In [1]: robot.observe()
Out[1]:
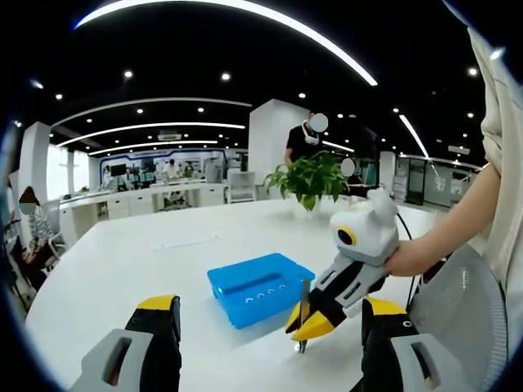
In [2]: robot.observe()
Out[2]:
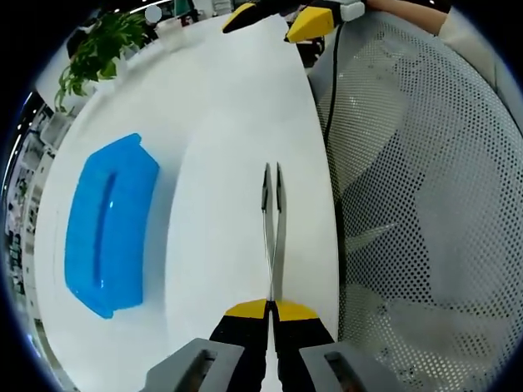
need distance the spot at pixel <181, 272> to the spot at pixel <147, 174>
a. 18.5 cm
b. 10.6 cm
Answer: b
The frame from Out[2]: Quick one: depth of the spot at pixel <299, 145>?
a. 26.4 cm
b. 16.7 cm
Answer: b
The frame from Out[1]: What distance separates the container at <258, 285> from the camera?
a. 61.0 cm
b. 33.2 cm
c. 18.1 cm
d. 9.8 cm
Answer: b
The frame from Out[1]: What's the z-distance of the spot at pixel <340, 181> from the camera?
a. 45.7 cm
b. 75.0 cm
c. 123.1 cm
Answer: b
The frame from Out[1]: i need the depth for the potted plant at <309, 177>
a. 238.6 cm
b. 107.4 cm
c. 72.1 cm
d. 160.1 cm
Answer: c
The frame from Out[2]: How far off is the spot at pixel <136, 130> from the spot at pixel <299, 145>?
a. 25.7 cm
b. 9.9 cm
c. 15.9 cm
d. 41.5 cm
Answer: a
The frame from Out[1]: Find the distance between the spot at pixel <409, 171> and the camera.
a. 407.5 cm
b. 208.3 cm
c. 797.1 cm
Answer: a
